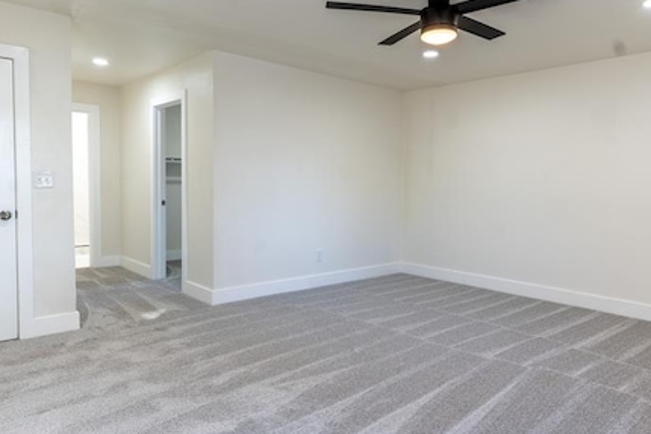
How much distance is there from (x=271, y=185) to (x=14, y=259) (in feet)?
8.03

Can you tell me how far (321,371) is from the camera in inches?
122

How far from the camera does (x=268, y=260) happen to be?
5132 millimetres

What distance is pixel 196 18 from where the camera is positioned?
368 centimetres

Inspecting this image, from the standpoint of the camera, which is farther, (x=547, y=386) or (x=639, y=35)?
(x=639, y=35)

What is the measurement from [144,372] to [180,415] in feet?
2.21

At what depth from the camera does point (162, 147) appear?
583 cm

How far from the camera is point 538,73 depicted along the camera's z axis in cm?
505

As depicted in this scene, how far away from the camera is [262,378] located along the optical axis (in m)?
2.98

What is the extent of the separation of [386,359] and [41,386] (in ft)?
7.23

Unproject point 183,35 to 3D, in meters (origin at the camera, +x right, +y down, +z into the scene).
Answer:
(-1.26, -1.63, 4.12)

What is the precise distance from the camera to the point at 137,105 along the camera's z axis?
244 inches

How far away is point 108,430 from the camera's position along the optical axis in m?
2.35

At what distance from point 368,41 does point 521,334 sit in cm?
288

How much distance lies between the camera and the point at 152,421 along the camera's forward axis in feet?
8.01

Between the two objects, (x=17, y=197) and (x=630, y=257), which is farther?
(x=630, y=257)

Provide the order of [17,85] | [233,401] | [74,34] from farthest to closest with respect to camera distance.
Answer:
[74,34]
[17,85]
[233,401]

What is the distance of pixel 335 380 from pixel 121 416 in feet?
4.06

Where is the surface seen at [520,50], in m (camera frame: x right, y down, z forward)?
(1.84, -1.58, 4.30)

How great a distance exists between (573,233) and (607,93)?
1.47 meters

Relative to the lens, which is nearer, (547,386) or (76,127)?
(547,386)

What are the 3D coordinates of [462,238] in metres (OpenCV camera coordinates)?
(1.75, 0.26, 5.86)

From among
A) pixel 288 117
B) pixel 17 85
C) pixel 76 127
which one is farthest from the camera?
pixel 76 127
